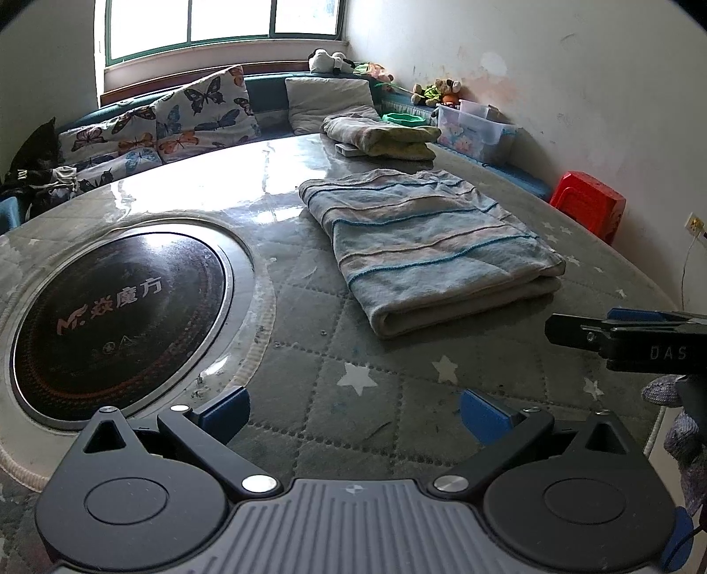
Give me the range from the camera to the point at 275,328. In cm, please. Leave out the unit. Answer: 23.7
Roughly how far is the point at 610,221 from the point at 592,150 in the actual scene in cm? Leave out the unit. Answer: 44.3
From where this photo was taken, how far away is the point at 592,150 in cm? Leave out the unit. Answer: 121.5
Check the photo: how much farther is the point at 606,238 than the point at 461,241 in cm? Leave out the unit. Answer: 91.1
